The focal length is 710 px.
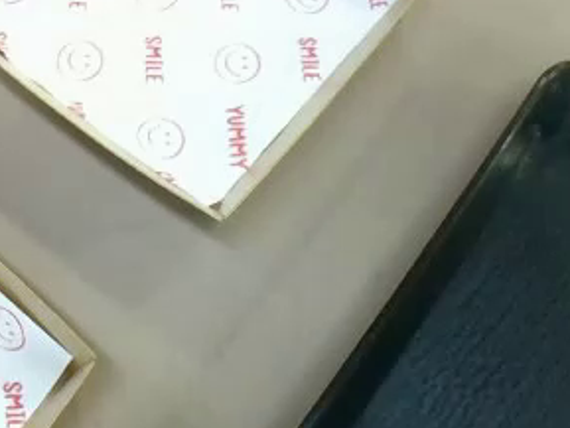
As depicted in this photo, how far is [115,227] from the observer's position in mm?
256

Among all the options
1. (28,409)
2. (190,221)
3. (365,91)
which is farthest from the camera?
(365,91)

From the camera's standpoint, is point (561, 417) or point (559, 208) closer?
point (561, 417)

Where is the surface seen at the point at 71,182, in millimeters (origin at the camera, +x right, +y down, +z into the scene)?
(-79, -13, 258)

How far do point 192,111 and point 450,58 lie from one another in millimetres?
113

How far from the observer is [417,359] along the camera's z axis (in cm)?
25.2

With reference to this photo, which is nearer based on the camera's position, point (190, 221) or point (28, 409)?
point (28, 409)

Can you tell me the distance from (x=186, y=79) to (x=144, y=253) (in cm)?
6.9

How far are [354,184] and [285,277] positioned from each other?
45 millimetres

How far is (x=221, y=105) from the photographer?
10.65 inches

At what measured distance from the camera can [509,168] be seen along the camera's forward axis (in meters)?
0.272

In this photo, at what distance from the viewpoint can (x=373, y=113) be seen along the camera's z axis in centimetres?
28.3

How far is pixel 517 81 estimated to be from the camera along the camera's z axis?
29.9 cm

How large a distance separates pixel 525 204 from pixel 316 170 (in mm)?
85

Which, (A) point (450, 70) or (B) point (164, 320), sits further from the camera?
(A) point (450, 70)

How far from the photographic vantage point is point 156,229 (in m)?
0.258

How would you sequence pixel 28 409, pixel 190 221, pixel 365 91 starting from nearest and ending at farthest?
pixel 28 409
pixel 190 221
pixel 365 91

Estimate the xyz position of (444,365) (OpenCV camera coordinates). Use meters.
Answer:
(0.059, 0.055, 0.253)

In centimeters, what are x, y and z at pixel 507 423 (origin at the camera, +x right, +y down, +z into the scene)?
(8.4, 7.6, 25.0)

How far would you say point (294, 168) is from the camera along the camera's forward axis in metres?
0.272

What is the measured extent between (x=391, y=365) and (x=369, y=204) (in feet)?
0.204

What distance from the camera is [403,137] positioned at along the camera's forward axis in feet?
0.926
